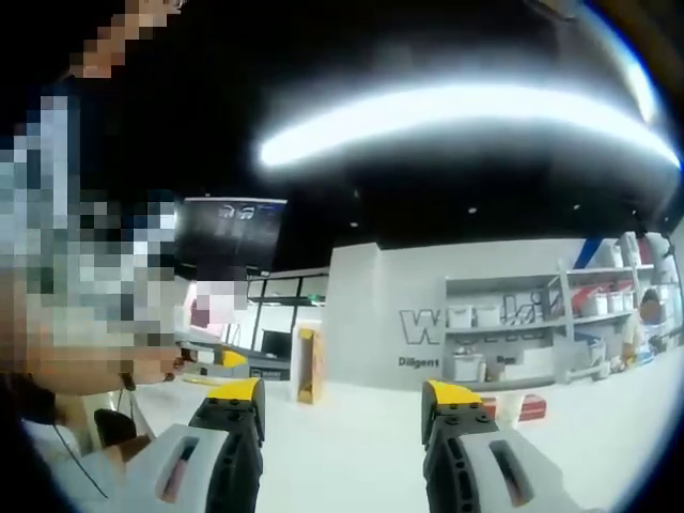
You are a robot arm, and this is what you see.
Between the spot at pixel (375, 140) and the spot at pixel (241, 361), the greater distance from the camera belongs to the spot at pixel (375, 140).
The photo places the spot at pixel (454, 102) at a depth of 1.14 m.
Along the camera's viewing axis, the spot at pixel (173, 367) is 0.29 m out.
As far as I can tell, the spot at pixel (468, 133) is 1.50 m from the camera.
